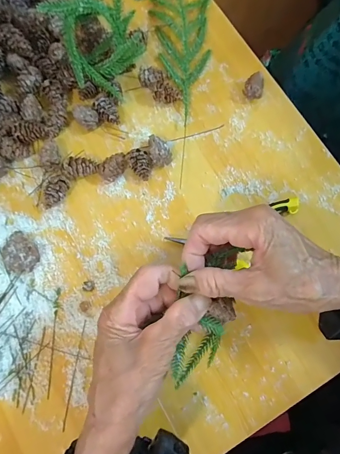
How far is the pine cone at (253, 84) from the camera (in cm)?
39.0
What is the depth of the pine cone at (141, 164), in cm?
36.2
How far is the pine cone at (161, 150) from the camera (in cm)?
36.5
